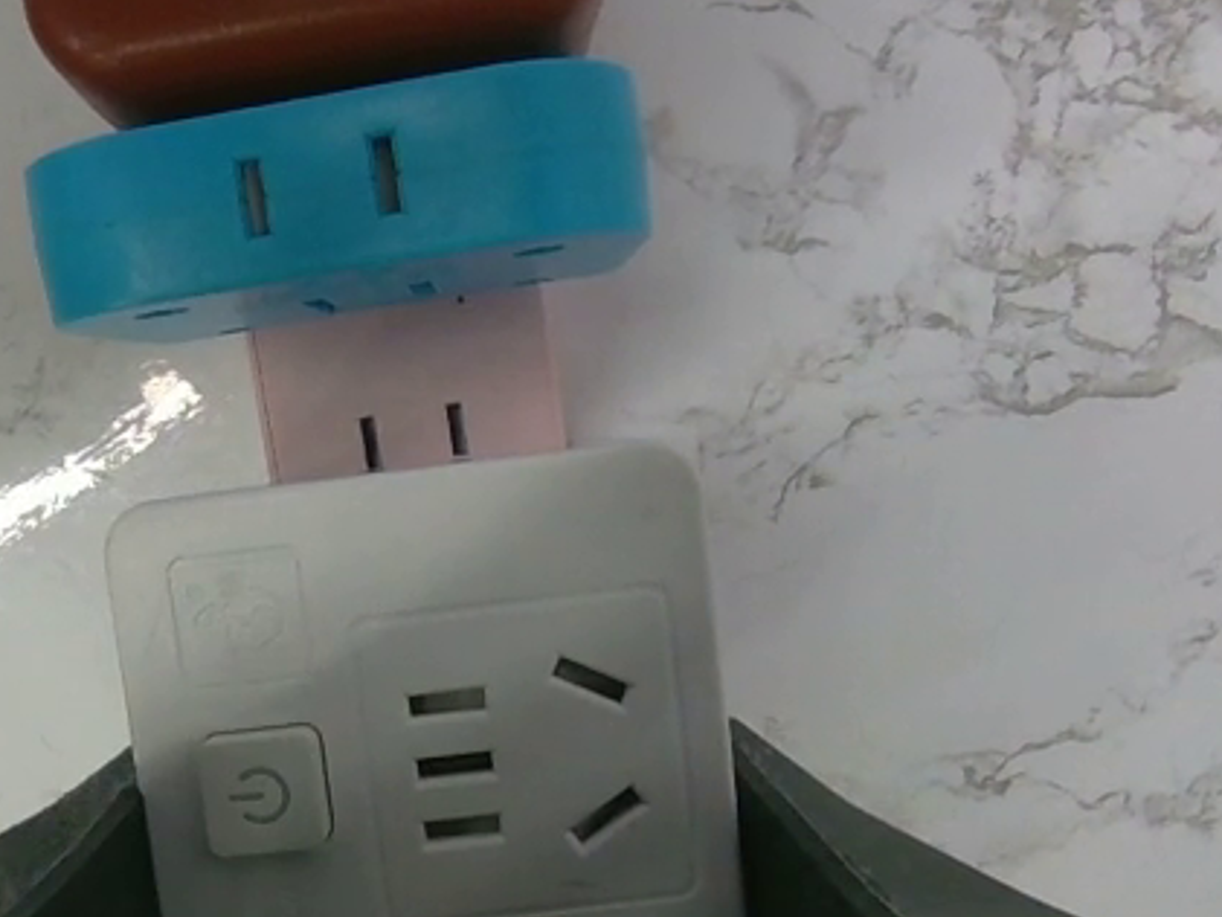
### If a camera held a short fixed distance away must tile images to capture a whole object, which of the white plug-in adapter or the power button near (262, 773) would need fewer tiles? Format: JSON
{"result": "the power button"}

### If each were laid down on its own shelf, which would need the shorter shelf, the white plug-in adapter or the power button near (262, 773)? Format: JSON
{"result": "the power button"}

